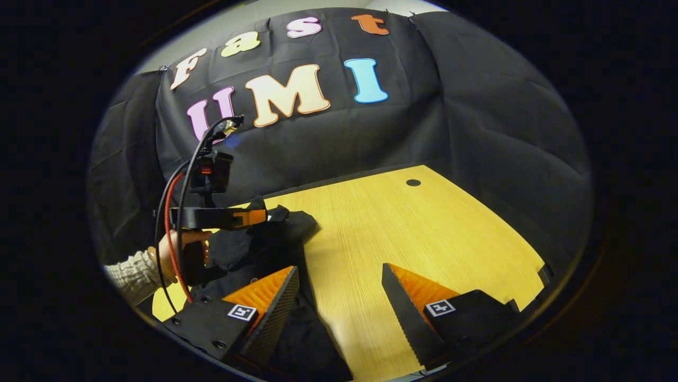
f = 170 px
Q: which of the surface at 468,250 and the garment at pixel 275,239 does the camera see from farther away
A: the garment at pixel 275,239
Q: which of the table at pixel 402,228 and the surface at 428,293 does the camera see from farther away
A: the table at pixel 402,228
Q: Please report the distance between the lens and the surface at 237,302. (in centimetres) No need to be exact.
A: 8 cm
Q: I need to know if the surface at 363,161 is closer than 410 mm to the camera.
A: no
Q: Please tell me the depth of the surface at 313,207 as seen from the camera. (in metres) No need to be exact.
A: 0.55 m
